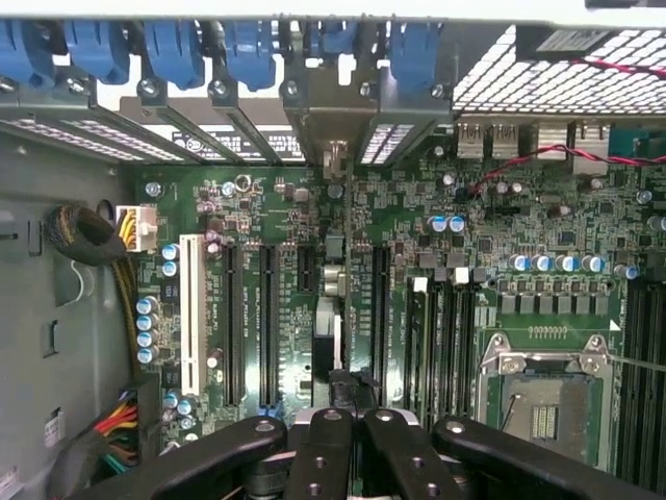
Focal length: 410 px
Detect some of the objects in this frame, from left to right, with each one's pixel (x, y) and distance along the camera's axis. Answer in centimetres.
1. blue plastic clip: [25, 55]; 10.3 cm
2. black braided cable: [77, 232]; 16.6 cm
3. blue plastic clip: [101, 49]; 10.2 cm
4. multicolored wire bundle: [117, 428]; 20.1 cm
5. multicolored wire bundle: [127, 223]; 20.0 cm
6. white power connector: [143, 234]; 20.8 cm
7. blue plastic clip: [173, 47]; 10.0 cm
8. blue plastic clip: [248, 45]; 10.1 cm
9. blue plastic clip: [276, 411]; 22.6 cm
10. blue plastic clip: [334, 38]; 10.4 cm
11. blue plastic clip: [413, 50]; 10.0 cm
12. green motherboard: [504, 305]; 22.3 cm

